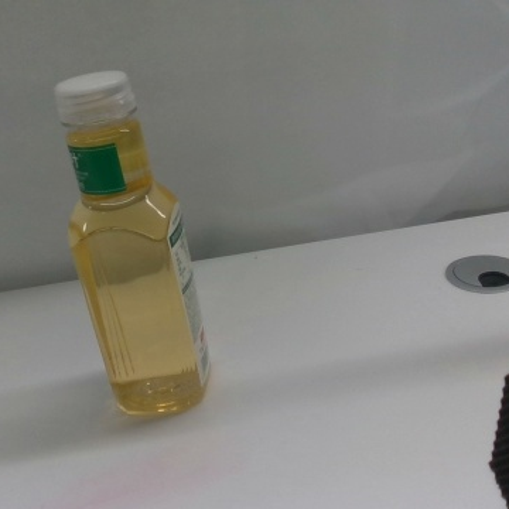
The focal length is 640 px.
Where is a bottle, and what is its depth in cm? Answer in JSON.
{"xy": [125, 226], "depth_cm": 32.9}
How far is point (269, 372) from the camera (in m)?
0.419
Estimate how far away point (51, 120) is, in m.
0.534
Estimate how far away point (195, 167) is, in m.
0.565
